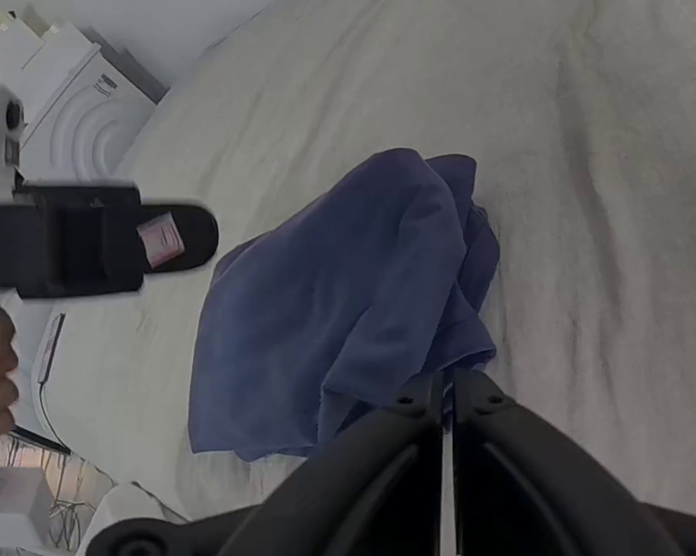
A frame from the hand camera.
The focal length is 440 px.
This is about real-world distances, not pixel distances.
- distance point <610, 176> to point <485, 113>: 5 inches
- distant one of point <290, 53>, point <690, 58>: point <290, 53>
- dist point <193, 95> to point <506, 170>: 39 inches
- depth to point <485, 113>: 11 inches
